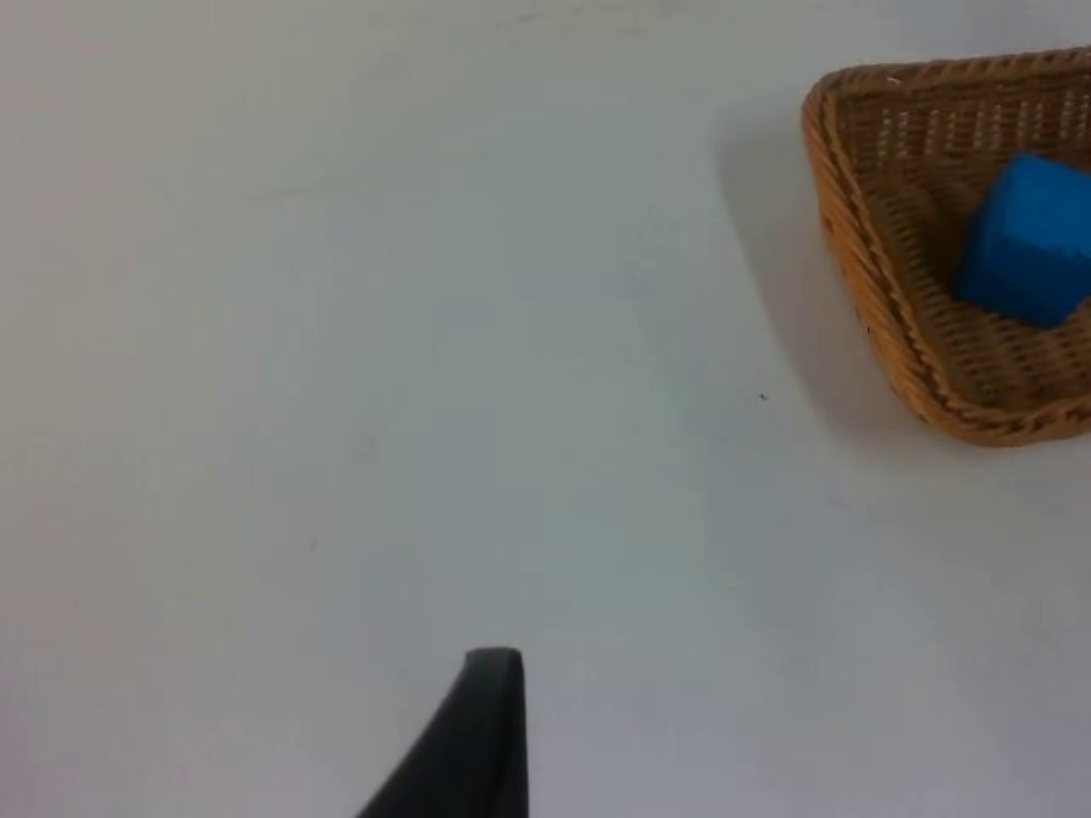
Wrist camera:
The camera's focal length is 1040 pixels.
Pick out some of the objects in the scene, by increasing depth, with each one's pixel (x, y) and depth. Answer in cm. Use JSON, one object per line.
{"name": "blue cube", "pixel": [1028, 259], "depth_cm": 46.3}
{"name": "brown wicker basket", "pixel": [902, 157], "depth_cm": 52.9}

